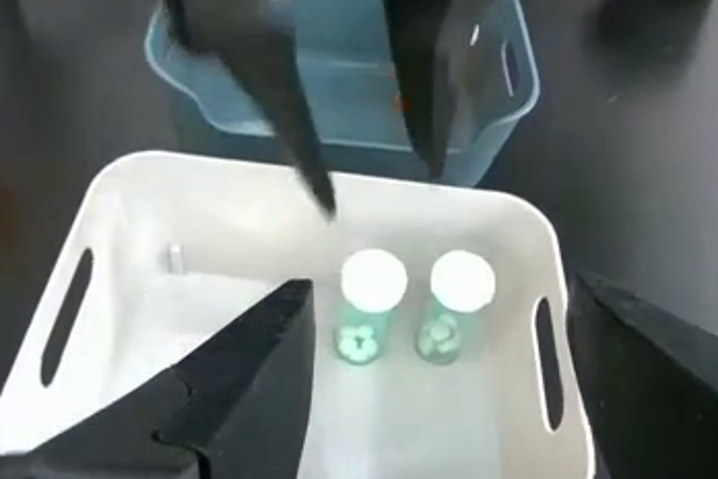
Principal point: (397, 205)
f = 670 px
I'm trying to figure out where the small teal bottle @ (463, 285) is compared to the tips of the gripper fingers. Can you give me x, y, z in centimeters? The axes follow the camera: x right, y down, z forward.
(1.8, 1.9, 16.9)
